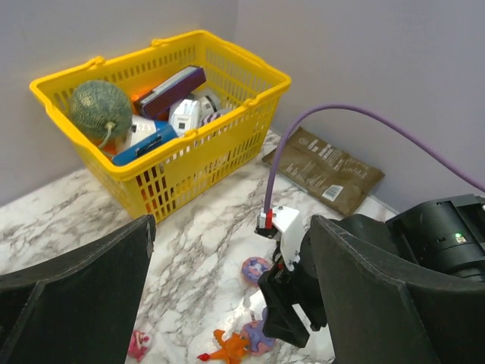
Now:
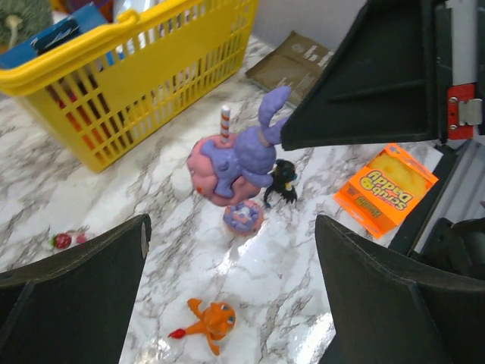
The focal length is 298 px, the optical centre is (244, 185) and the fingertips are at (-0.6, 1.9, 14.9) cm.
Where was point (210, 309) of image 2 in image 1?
[231, 338]
